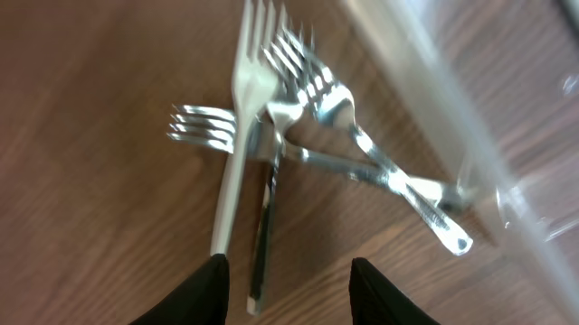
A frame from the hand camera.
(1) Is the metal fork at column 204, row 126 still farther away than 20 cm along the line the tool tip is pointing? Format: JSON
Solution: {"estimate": false}
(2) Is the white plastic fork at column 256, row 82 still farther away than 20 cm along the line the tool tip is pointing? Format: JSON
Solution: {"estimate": false}
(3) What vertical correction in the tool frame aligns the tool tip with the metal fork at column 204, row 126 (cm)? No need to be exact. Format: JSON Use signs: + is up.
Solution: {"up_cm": 1}
